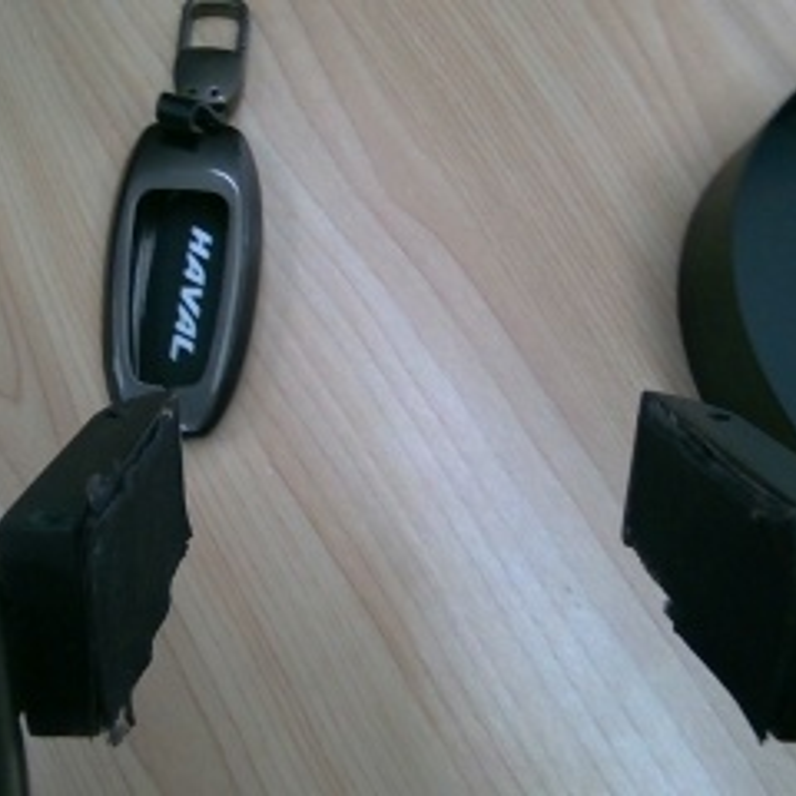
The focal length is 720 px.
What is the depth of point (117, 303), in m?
0.19
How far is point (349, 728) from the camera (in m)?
0.18
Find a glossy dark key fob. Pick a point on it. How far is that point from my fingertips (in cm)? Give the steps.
Where the fingertips would meet: pixel (400, 439), depth: about 11.2 cm
Glossy dark key fob: pixel (187, 233), depth: about 19.2 cm
Forward = object depth - fingertip depth = 19.2 - 11.2 = 8.0 cm
Right of the fingertips: about -5.0 cm
Down from the fingertips: about -5.0 cm
Straight-line distance = sqrt(forward^2 + right^2 + down^2) = sqrt(8.0^2 + (-5.0)^2 + (-5.0)^2) = 10.7 cm
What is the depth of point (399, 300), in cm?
20.8
